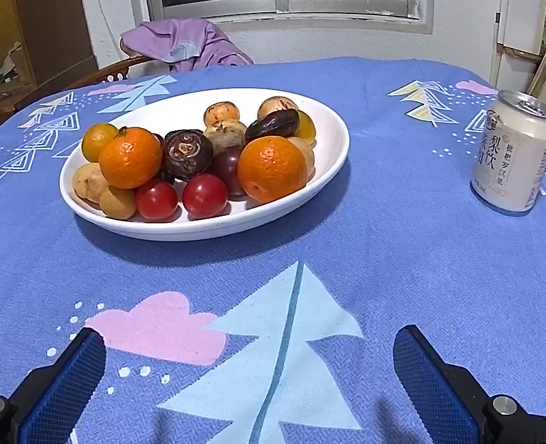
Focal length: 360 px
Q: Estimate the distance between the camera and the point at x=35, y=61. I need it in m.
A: About 0.954 m.
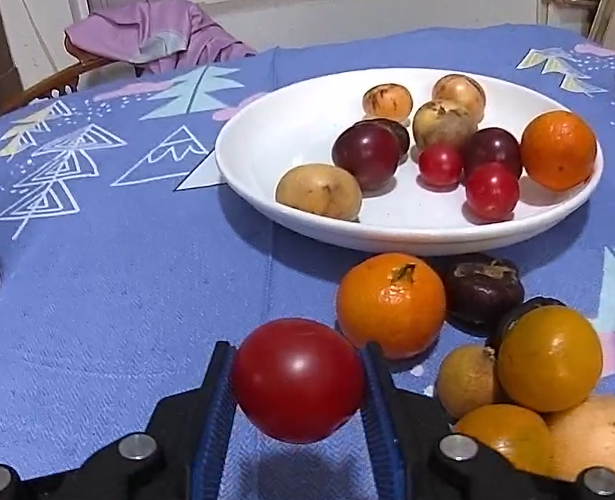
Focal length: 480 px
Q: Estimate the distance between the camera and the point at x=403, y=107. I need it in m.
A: About 0.351 m.
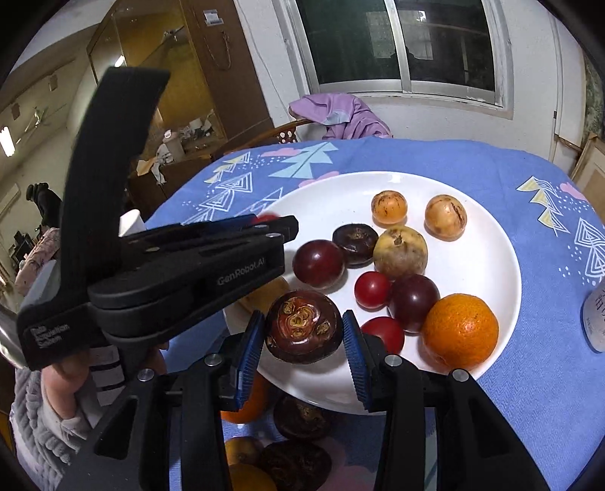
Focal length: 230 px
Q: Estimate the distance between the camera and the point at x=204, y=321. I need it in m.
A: About 0.208 m.
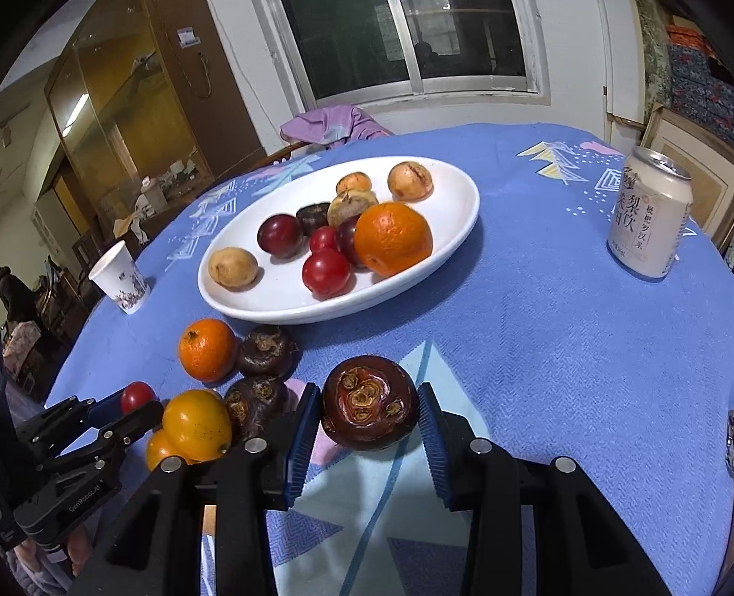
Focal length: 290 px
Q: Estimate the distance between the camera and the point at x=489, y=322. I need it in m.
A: About 0.167 m.
